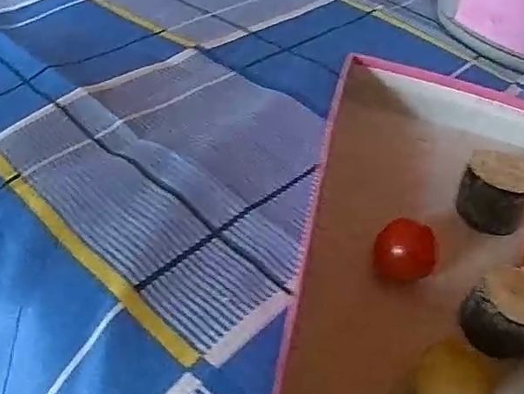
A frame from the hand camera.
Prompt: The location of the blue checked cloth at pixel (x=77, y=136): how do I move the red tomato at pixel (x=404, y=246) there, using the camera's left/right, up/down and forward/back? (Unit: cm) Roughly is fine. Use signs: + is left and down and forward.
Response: +15, -5, +4

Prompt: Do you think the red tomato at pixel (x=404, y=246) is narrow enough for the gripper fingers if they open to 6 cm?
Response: yes

